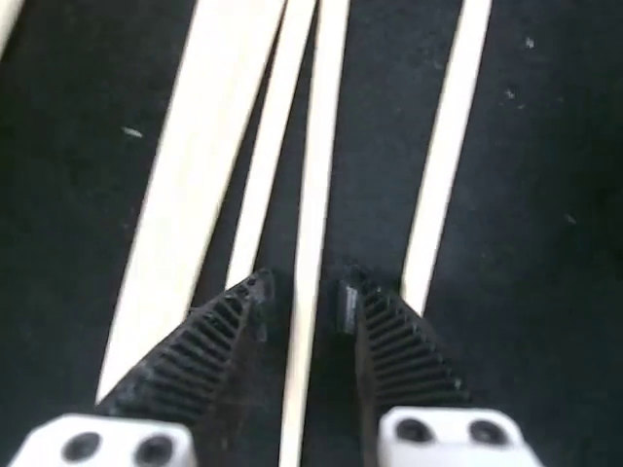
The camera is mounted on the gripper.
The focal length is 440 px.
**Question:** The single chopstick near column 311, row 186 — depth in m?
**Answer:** 0.124

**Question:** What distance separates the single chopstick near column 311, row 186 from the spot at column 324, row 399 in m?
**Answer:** 0.071

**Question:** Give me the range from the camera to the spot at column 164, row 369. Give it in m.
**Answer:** 0.092

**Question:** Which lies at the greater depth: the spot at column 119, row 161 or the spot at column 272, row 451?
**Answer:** spot at column 272, row 451

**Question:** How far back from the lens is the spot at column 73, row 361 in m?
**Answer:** 0.141

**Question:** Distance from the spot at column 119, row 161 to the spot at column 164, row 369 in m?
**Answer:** 0.061

